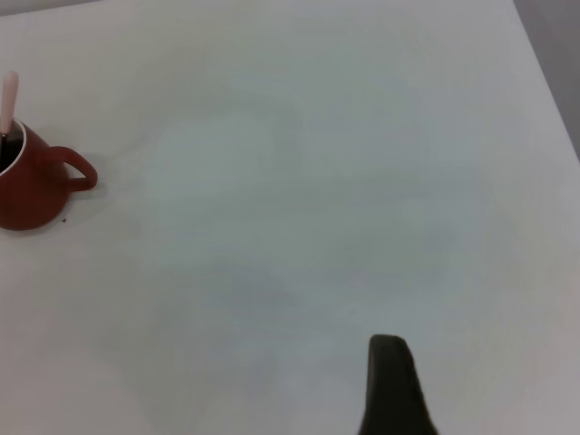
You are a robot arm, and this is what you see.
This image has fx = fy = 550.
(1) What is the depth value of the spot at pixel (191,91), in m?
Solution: roughly 0.622 m
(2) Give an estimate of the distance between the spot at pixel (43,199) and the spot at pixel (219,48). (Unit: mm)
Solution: roughly 267 mm
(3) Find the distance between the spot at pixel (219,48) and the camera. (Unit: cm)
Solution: roughly 65.0 cm
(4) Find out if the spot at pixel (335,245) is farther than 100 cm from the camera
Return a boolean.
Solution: false
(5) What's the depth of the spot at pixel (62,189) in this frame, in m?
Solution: roughly 0.556 m
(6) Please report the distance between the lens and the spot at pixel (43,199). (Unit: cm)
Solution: roughly 53.3 cm
